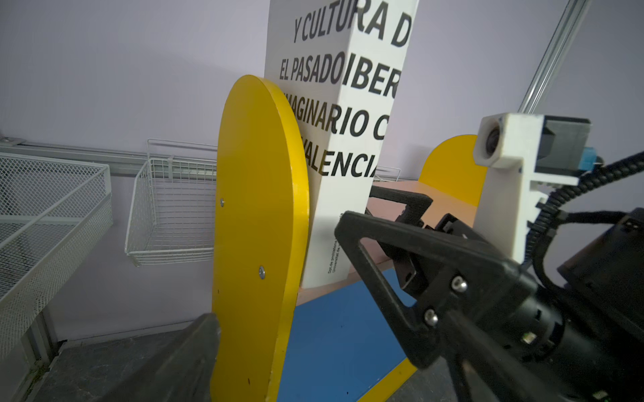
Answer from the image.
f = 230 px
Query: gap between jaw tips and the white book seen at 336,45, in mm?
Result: 133 millimeters
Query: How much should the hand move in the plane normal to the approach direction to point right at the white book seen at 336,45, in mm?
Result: 8 millimeters to the right; 102 millimeters up
